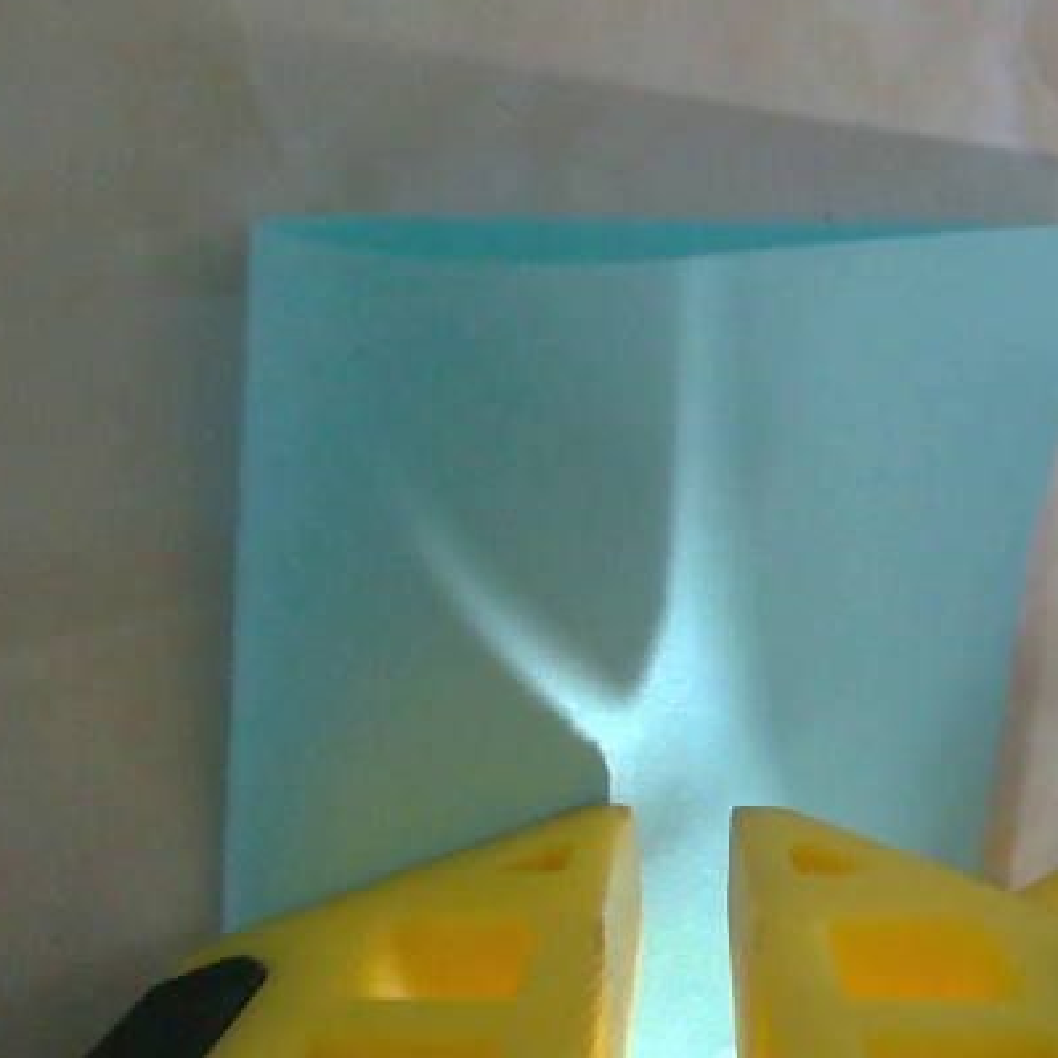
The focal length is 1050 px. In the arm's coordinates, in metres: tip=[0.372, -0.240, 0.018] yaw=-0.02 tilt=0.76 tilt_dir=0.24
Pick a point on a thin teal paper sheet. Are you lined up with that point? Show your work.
Thin teal paper sheet: at (648, 518)
Going straight down, the gripper lands at: (647, 835)
Error right in the image ≈ -0.001 m
Error up in the image ≈ 0.031 m
Image right, in the arm's axes = (cos(yaw), sin(yaw)) = (cos(-0.02), sin(-0.02)) = (1.000, -0.020)
Image up, in the arm's axes = (-sin(yaw), cos(yaw)) = (0.020, 1.000)
Move = error right × image right + error up × image up = -0.001 × (1.000, -0.020) + 0.031 × (0.020, 1.000) = (0.000, 0.031) m
Target = tip + move = (0.372, -0.240) + (0.000, 0.031) = (0.372, -0.209) m
Length of the move = √(0.000² + 0.031²) = 0.031 m
Lined up (within 0.02 m)? 0.031 ≥ 0.02, so no
